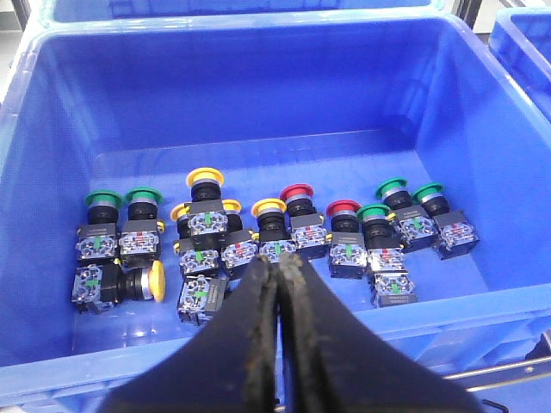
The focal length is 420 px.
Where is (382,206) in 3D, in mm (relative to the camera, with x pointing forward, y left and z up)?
(443, -112, -20)

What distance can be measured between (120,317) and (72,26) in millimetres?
276

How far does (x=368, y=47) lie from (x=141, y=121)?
0.267m

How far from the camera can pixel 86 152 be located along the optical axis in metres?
0.480

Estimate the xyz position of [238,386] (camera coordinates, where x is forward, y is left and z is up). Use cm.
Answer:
(5.4, 0.5, -2.5)

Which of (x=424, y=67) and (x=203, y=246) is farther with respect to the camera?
(x=424, y=67)

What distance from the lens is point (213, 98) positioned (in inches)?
18.78

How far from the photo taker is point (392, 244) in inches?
16.47

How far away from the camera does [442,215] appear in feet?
1.451

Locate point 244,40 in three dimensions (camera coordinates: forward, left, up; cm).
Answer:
(42.5, 3.2, 14.8)

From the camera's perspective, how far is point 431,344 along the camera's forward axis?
0.927 ft

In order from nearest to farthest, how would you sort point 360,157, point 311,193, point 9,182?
point 9,182 → point 311,193 → point 360,157

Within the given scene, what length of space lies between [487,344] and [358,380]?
31.5 centimetres

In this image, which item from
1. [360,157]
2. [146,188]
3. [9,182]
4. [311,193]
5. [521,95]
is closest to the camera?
[9,182]

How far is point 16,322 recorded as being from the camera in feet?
0.919

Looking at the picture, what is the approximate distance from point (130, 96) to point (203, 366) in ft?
1.438

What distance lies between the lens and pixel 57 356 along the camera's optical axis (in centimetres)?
33.6

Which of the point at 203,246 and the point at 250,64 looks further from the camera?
the point at 250,64

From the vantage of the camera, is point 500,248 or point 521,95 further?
point 500,248

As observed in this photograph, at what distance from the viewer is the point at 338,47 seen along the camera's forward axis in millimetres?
452

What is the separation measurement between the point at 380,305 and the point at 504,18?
1.087 ft

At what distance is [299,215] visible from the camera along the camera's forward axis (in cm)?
44.3

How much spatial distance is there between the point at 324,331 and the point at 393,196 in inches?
16.00
